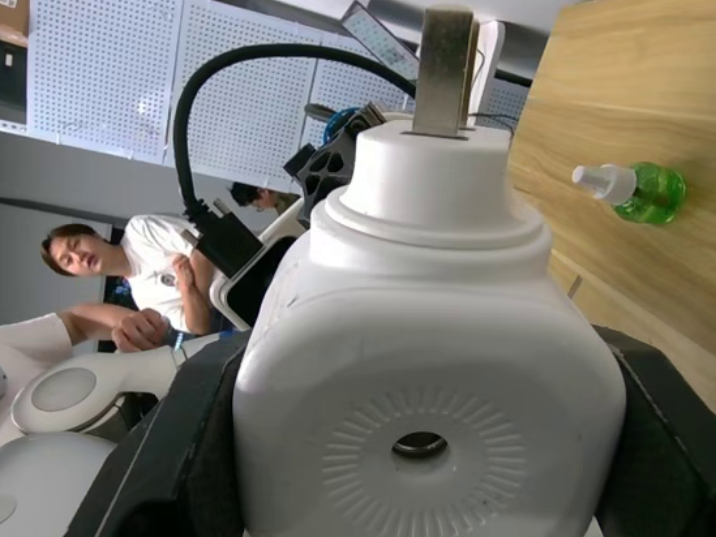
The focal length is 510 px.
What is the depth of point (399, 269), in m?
0.068
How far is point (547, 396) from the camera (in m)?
0.067
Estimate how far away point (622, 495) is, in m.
0.073
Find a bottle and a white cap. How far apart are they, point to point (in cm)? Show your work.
Bottle: pixel (646, 192), depth ≈ 37.1 cm
White cap: pixel (612, 183), depth ≈ 36.6 cm
Gap across the image ≈ 2.8 cm
Depth gap = 37.1 − 36.6 = 0.5 cm
Total distance = √(gap across the image² + depth gap²) = √(2.8² + 0.5²) = 2.8 cm
